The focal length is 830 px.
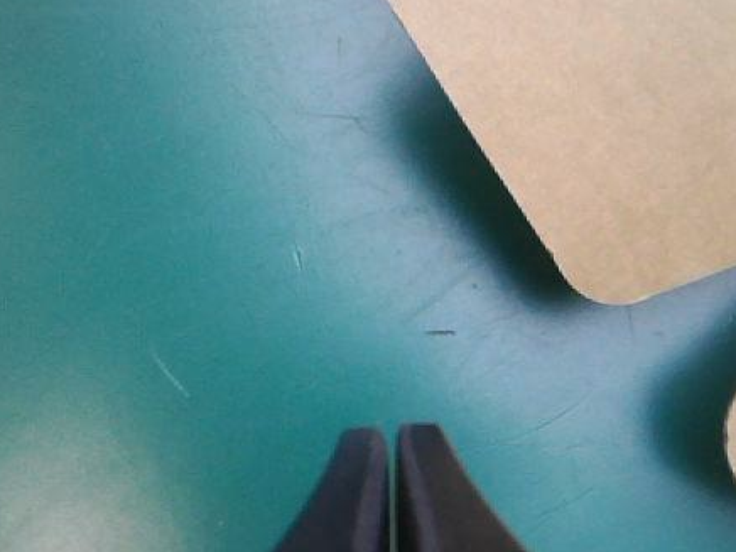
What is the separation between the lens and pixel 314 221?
0.261 metres

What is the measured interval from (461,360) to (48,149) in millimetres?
144

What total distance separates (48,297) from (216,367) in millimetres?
56

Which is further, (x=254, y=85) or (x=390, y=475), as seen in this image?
(x=254, y=85)

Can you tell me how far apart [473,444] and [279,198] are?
0.318 ft

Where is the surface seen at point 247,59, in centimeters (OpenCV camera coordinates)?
(-3.8, -6.8, 26.5)

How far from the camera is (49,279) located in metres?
0.260

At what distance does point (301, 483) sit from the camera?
25.6cm

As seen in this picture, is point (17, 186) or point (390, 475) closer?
point (390, 475)

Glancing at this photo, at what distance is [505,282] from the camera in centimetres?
25.8

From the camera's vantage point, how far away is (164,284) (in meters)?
0.259

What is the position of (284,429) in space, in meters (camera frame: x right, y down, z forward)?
(-0.025, 0.047, 0.256)

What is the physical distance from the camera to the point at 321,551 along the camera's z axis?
84mm

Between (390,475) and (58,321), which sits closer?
(390,475)

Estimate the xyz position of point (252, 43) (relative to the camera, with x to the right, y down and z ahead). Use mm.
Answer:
(-37, -74, 265)

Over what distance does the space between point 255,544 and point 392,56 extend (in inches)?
6.16

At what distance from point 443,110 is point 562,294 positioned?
0.069 meters

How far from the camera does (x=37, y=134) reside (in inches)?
10.38

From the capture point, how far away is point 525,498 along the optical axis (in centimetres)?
25.3

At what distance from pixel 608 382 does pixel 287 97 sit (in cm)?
13.3

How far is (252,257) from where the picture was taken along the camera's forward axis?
0.852ft
